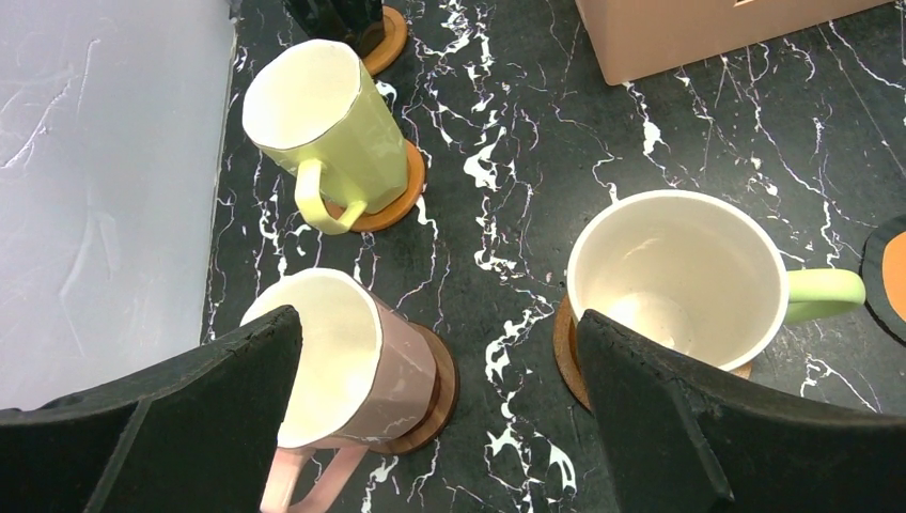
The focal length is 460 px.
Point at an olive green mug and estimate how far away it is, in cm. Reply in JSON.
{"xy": [673, 278], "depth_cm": 25.1}
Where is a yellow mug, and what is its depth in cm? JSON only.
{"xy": [319, 118], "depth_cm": 27.6}
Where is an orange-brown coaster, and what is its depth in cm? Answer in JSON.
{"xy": [401, 191], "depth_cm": 36.0}
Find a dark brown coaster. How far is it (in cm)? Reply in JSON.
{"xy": [438, 391], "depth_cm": 30.1}
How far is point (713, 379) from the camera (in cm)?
8.8
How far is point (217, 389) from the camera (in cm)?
9.5
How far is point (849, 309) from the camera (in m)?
0.189
